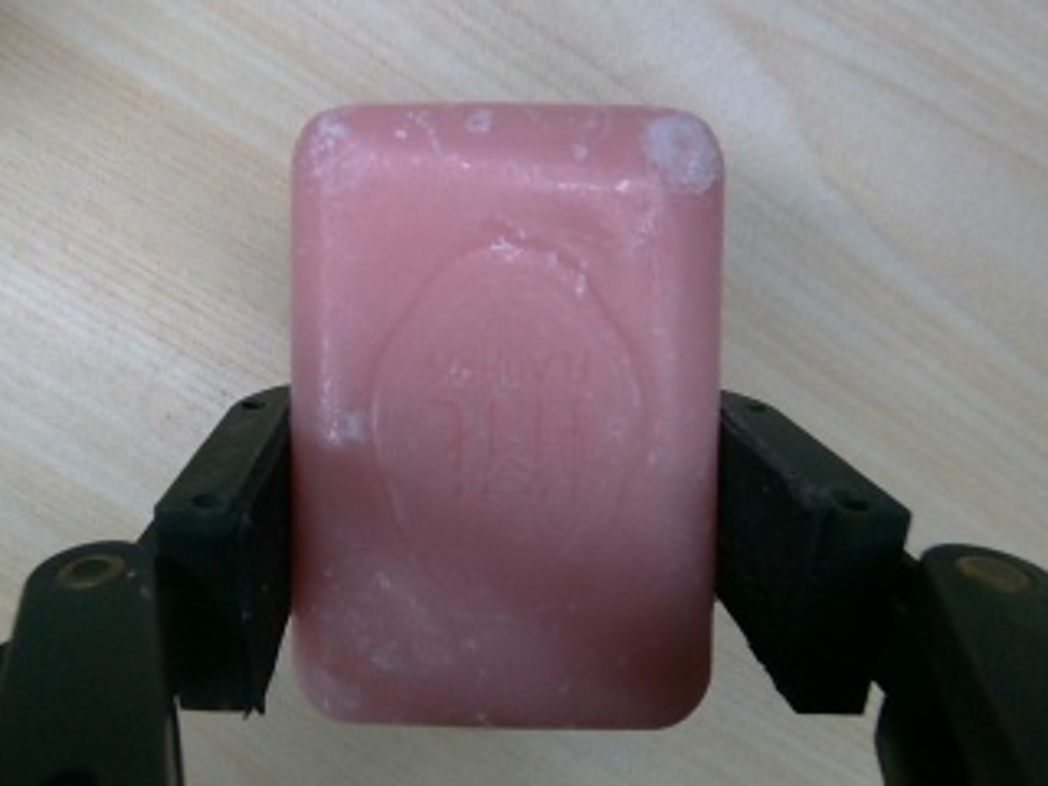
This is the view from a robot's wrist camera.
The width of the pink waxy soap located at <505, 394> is 2.0 in.
